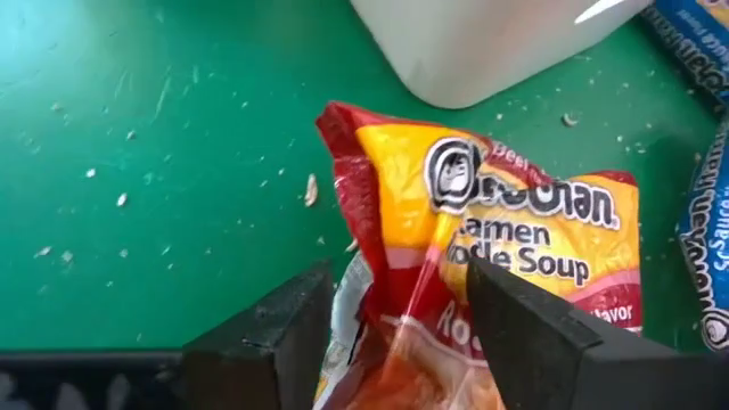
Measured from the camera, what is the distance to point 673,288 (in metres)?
0.158

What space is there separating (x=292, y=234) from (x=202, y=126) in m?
0.057

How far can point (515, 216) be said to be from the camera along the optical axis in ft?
0.392

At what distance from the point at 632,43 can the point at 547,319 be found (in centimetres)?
19.2

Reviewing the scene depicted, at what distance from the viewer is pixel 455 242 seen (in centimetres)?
10.5

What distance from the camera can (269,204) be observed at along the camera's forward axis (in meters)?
0.144

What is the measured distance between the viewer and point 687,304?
15.7cm

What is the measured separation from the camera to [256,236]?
0.465 feet

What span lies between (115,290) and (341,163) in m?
0.098

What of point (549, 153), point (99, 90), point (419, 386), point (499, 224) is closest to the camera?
point (419, 386)

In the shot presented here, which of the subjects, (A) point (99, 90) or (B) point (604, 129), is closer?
(A) point (99, 90)

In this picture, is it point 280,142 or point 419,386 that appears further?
point 280,142

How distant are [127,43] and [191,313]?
0.374ft

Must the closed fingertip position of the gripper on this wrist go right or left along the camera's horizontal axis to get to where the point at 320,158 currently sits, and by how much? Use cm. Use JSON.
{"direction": "left", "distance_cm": 2.9}

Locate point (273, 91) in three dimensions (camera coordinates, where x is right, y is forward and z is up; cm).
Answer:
(-4.0, 15.5, 4.9)

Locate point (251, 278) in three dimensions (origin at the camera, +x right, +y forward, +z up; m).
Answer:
(-0.044, 0.138, -0.026)

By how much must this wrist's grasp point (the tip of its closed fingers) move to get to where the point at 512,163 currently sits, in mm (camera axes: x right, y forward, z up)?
(40, 17, 35)

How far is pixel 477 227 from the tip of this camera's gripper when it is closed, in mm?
28

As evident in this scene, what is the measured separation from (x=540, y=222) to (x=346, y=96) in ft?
0.304

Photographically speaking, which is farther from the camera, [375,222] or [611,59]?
[611,59]

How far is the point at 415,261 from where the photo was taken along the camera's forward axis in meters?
0.094

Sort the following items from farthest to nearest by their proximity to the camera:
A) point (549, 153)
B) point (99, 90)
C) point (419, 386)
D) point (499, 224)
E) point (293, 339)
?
point (549, 153) > point (99, 90) > point (499, 224) > point (419, 386) > point (293, 339)

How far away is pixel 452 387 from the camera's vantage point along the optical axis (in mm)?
98

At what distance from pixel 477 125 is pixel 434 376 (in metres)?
0.110

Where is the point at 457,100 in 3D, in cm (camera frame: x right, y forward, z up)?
(3.8, 15.6, 4.6)

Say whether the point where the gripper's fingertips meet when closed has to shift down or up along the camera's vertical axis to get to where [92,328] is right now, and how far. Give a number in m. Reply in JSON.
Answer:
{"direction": "down", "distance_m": 0.023}

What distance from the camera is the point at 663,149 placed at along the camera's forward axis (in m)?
0.176
